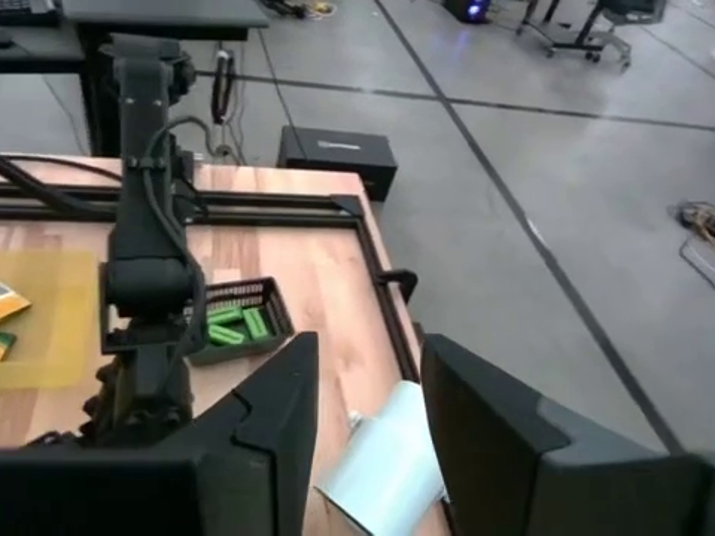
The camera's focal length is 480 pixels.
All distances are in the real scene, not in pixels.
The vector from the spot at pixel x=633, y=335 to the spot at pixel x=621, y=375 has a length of 29 centimetres.
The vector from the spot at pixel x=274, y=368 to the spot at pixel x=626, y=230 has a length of 327 centimetres.
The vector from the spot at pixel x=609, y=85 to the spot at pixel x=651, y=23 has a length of 163 centimetres.
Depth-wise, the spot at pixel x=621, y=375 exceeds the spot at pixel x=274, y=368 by 202 centimetres.
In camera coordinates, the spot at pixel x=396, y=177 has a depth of 273 centimetres.
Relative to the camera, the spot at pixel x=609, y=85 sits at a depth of 464 centimetres.
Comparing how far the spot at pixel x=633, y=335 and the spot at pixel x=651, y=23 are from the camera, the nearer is the spot at pixel x=633, y=335.
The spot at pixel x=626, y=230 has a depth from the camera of 293 centimetres.
